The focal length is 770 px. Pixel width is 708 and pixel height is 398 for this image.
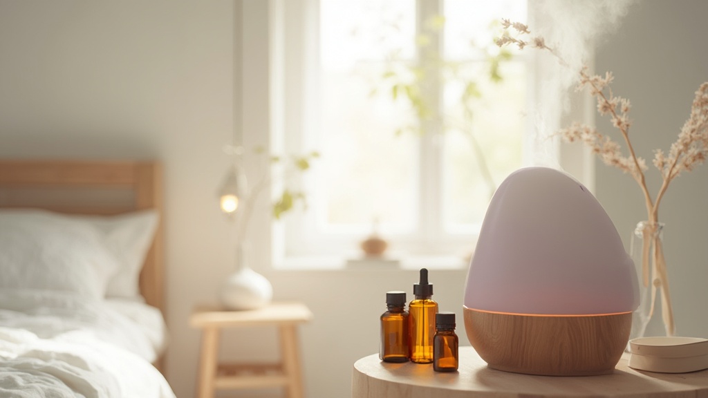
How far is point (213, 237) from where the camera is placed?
2.79 meters

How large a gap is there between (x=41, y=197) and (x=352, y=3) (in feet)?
4.71

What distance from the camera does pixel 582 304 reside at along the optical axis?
113 centimetres

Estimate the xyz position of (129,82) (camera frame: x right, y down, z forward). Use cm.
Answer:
(-82, -43, 280)

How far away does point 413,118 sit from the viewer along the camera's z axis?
10.4ft

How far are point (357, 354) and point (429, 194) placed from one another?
743 mm

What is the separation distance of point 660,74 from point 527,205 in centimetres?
61

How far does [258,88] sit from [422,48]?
2.43 ft

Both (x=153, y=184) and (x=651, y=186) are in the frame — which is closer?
(x=651, y=186)

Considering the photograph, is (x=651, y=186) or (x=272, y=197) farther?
(x=272, y=197)

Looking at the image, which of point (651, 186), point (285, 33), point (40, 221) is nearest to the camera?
point (651, 186)

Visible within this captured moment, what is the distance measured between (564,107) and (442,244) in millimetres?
1555

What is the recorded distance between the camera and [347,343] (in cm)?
279

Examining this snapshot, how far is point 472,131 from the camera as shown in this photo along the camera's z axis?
3191mm

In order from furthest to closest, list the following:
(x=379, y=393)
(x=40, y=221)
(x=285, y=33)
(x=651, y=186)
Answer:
(x=285, y=33) → (x=40, y=221) → (x=651, y=186) → (x=379, y=393)

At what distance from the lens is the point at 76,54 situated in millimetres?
2799

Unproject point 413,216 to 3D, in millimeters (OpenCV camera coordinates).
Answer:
(248, 73, 3174)

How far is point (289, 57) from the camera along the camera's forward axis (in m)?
3.13

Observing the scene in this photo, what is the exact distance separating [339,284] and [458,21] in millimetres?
1180

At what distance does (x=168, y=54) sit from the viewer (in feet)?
9.20

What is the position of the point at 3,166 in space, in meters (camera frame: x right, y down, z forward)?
(-1.23, -0.11, 2.67)

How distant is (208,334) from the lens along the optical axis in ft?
7.85

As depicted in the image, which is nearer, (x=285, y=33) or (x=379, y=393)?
(x=379, y=393)
